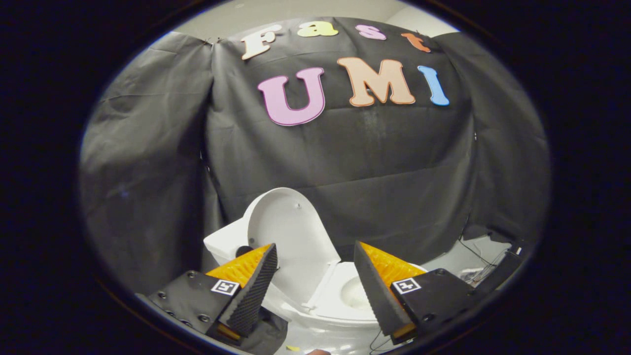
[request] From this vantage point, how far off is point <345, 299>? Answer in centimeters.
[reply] Roughly 38.0 centimeters.
